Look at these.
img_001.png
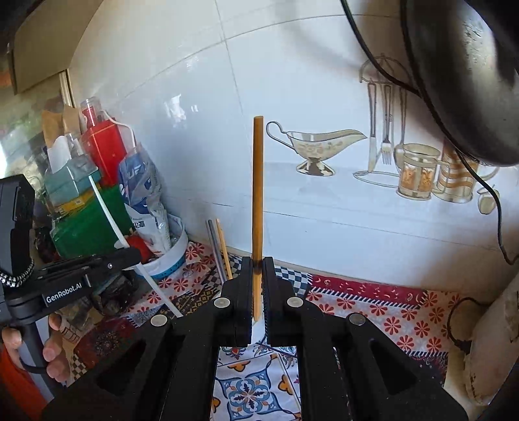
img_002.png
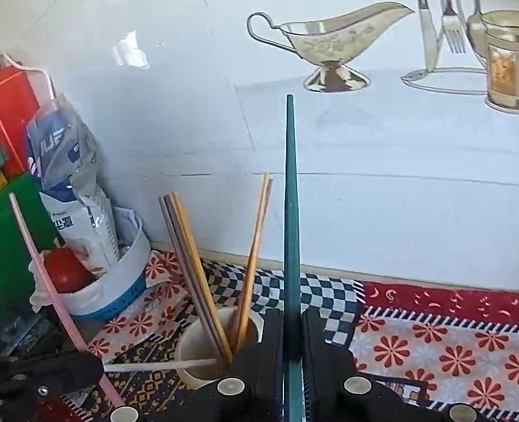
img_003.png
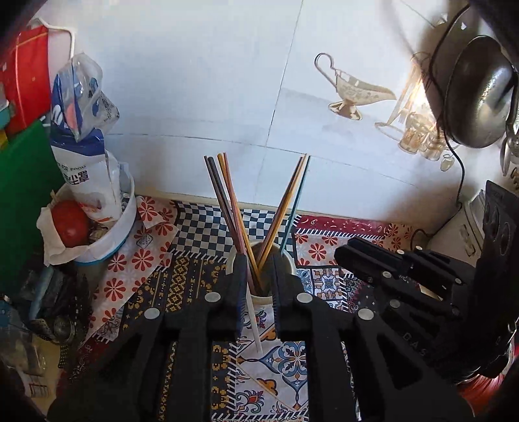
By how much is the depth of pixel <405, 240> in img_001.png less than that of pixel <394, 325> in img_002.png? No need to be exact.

10cm.

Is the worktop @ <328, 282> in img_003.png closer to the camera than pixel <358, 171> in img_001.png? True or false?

False.

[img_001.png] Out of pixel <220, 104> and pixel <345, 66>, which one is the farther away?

Pixel <220, 104>.

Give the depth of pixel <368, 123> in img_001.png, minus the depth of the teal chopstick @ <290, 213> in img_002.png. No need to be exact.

5cm.

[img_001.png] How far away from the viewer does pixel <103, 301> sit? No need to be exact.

Approx. 37cm.

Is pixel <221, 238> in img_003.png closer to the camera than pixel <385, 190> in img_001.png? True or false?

False.

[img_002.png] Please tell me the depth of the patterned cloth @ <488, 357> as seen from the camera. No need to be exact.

Approx. 27cm.

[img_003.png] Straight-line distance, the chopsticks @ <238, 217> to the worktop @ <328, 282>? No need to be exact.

Approx. 23cm.

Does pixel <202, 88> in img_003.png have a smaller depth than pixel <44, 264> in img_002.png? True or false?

True.

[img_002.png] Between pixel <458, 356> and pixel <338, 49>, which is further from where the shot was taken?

Pixel <458, 356>.

